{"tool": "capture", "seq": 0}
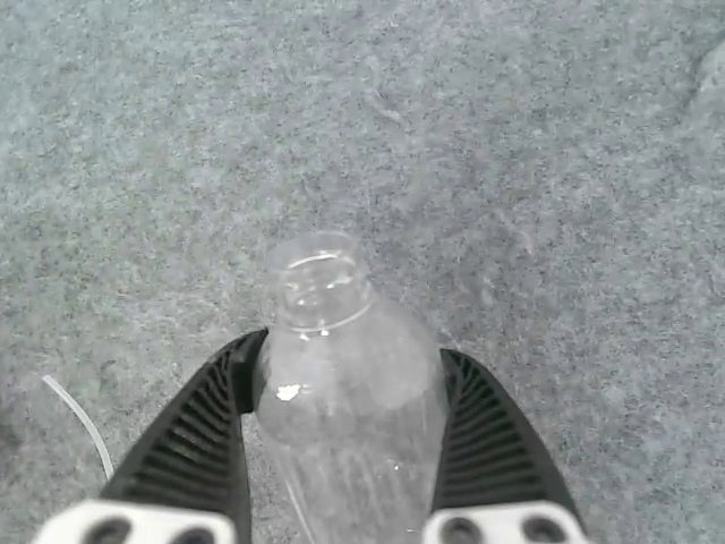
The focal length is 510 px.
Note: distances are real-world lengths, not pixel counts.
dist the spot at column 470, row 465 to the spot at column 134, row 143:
282mm
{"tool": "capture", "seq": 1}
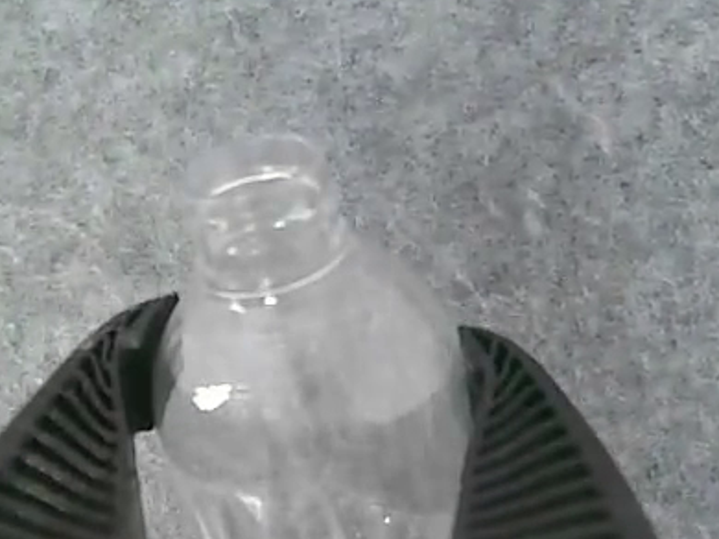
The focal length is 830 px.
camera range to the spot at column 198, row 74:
263mm
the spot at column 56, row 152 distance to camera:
259mm
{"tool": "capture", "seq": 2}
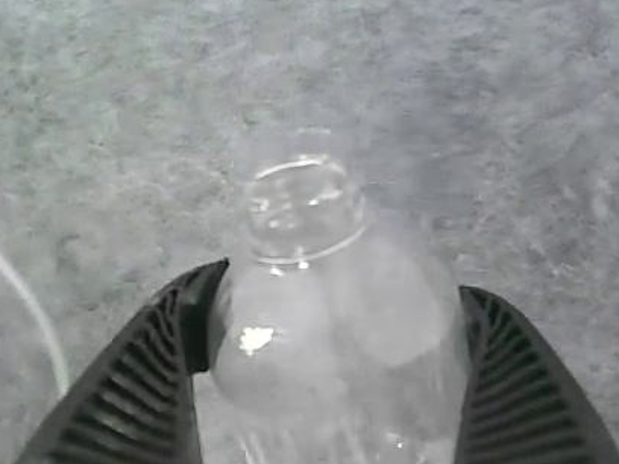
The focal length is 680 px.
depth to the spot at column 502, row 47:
251mm
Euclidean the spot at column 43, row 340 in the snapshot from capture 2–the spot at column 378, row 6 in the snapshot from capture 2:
174mm
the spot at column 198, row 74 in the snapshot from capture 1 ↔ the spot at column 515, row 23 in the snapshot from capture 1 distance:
103mm
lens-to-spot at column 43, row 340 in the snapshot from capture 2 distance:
252mm
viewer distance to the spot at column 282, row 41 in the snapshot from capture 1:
264mm
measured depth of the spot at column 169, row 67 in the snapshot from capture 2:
271mm
